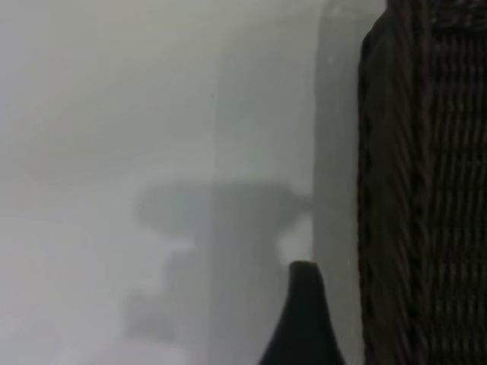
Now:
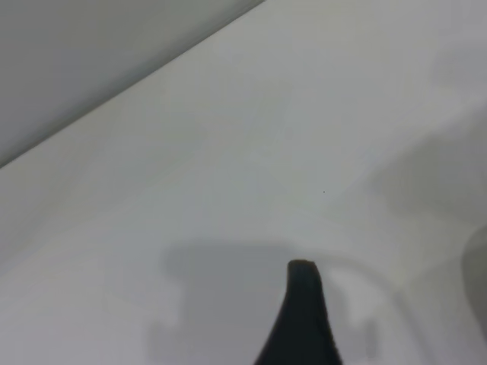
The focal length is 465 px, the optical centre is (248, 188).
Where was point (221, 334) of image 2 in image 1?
[56, 235]
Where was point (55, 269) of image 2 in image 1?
out of view
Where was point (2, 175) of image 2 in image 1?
out of view
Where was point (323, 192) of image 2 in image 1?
[213, 93]
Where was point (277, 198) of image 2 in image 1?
[156, 90]
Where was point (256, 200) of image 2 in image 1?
[130, 88]
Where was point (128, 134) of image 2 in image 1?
out of view
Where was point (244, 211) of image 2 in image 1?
[113, 99]
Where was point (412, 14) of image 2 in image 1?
out of view
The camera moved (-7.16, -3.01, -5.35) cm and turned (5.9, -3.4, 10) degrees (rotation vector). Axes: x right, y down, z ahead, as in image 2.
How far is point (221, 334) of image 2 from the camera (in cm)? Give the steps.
Same point in image 1: (56, 235)
Lens distortion: small
With the camera's turn undone = (56, 235) rotated by (-5.9, 3.4, -10) degrees = (99, 313)
Shift in x = 99 − 221 = -122 px
Pixels from centre = 99 − 248 = -149 px
Depth = (focal length × move right − pixels from centre × move ahead) ÷ shift = (465 × (-7.16) − (-149) × (-5.35)) ÷ (-122) = (-3329.4 − 797.15) ÷ (-122) = -4126.55 ÷ (-122) = 33.8 cm
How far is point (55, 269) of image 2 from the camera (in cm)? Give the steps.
Same point in image 1: out of view, so can't triangulate
Depth by eye ≈ 36.1 cm
